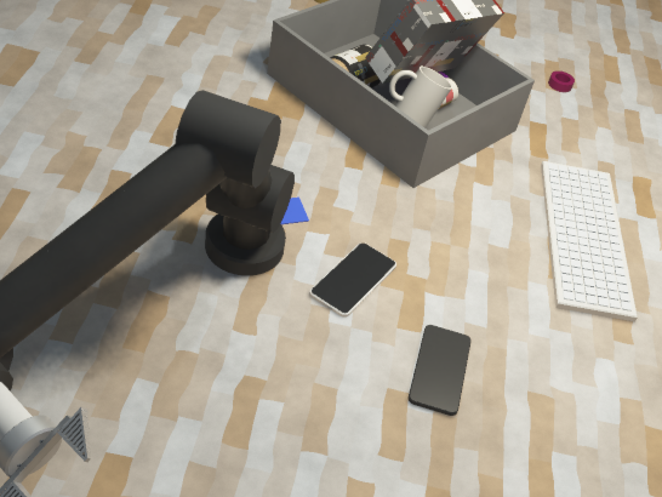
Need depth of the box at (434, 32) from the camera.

Maybe 1.48 metres.

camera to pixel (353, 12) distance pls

Around 1.77 metres.

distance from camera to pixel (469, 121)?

The camera is 1.53 metres from pixel (469, 121).

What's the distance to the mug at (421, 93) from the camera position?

Its depth is about 1.55 metres.

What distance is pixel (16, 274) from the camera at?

Roughly 1.02 metres.

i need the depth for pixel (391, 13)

The camera is 1.80 metres from pixel (391, 13).

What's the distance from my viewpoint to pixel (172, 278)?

The depth is 1.31 metres.

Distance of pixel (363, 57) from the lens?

It's roughly 1.65 metres from the lens.

